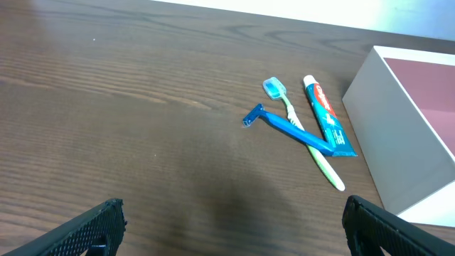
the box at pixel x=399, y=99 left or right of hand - Right.
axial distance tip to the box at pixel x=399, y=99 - 15.4 centimetres.
